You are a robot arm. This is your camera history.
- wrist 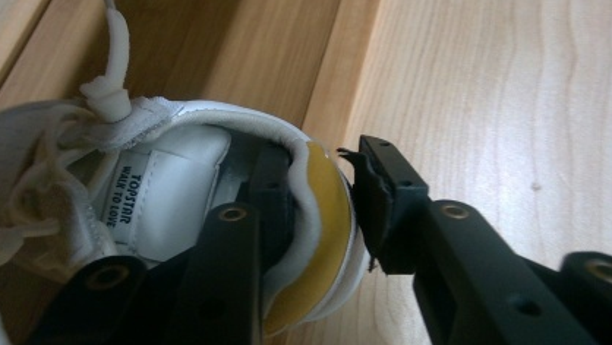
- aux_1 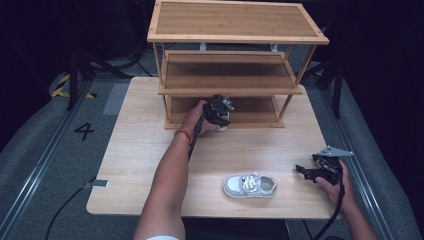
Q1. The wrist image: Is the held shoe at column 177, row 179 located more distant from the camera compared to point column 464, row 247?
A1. yes

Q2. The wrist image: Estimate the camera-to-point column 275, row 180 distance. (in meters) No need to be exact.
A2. 0.09 meters

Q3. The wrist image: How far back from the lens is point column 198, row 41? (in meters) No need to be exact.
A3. 0.18 meters

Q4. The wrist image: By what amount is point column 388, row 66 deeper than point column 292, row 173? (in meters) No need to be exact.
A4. 0.07 meters

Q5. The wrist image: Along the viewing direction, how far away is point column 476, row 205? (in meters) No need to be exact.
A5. 0.14 meters

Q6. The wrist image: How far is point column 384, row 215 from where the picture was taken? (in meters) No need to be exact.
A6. 0.08 meters

